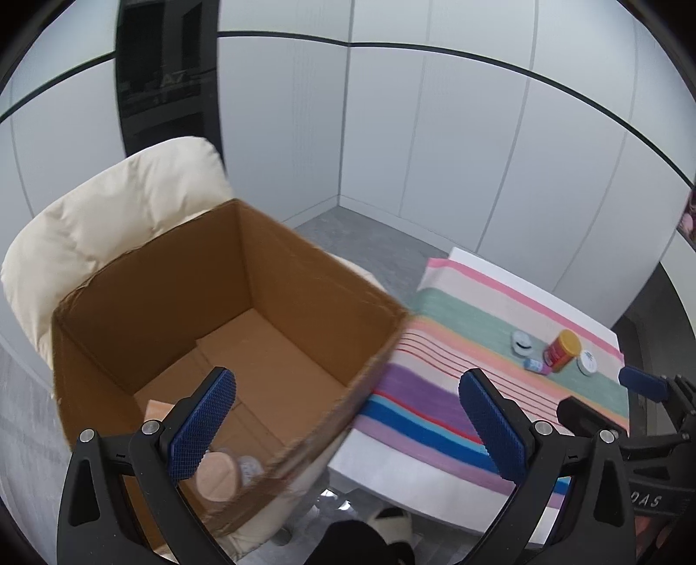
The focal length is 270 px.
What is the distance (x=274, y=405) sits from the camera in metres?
0.350

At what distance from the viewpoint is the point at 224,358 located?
1.267ft

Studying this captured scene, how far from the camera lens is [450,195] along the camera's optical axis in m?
1.175

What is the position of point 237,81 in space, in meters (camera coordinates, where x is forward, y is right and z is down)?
(0.693, -0.404, -0.789)

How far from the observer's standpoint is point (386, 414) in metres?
0.317

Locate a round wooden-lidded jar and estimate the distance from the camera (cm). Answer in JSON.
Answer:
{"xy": [218, 476], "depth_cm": 22.6}

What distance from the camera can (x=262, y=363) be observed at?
396 mm

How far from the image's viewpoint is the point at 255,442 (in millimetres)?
309

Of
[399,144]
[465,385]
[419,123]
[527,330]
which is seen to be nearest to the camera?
[465,385]

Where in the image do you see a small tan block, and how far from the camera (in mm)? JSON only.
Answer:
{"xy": [159, 411], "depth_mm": 269}

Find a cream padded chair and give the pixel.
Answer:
(109, 213)

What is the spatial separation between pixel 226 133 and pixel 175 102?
152.8 centimetres

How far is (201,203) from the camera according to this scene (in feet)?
1.430

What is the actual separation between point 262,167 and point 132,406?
3.469ft

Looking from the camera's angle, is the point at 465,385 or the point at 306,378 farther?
the point at 306,378

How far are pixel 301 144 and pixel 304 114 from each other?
15.5cm

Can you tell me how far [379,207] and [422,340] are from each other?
4.036 ft

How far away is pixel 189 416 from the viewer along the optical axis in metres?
0.069

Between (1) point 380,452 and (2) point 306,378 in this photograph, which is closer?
(1) point 380,452

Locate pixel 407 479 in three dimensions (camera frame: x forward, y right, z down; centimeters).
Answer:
(25.9, 7.4, 22.3)
